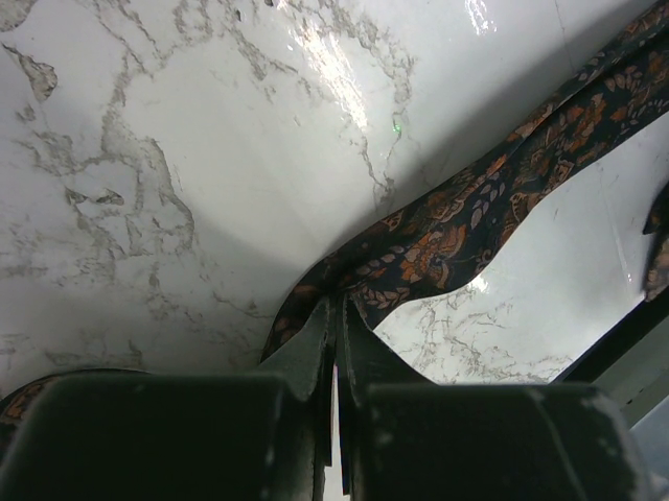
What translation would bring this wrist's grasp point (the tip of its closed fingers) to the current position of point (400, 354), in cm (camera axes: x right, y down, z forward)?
(2.9, 2.8, 3.8)

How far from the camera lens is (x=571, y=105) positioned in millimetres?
148

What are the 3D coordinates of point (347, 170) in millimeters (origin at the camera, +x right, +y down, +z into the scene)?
(2, -26, 132)

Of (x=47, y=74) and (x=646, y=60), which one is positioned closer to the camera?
(x=47, y=74)

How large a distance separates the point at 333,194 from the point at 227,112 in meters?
0.042

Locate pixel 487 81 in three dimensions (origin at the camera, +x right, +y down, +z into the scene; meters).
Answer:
(0.049, -0.057, 0.137)

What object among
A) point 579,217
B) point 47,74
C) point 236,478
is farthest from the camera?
point 579,217

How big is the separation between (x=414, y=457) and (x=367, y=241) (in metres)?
0.117

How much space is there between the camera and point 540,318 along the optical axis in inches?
8.65

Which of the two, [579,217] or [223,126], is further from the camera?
[579,217]

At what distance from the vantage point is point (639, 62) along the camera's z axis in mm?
150

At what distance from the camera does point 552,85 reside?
0.487ft

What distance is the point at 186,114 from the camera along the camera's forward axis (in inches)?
4.17

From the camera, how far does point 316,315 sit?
0.118 metres

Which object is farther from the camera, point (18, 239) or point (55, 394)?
point (18, 239)

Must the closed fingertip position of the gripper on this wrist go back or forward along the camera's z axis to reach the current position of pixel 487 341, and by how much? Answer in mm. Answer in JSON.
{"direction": "forward", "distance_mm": 61}

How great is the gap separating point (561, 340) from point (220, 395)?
254 millimetres

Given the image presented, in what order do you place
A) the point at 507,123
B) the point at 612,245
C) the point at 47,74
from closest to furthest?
1. the point at 47,74
2. the point at 507,123
3. the point at 612,245

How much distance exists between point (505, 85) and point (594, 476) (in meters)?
0.139

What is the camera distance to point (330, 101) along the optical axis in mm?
119

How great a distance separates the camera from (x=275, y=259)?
137 mm

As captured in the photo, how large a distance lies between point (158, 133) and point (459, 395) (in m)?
0.101

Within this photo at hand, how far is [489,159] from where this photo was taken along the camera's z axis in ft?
0.483

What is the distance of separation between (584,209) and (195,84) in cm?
17.6

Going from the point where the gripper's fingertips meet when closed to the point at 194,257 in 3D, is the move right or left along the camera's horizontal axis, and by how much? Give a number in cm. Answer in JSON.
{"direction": "left", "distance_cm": 4.3}

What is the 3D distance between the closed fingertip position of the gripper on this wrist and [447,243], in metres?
0.047

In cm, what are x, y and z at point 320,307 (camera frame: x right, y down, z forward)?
(-0.6, 1.7, 12.7)
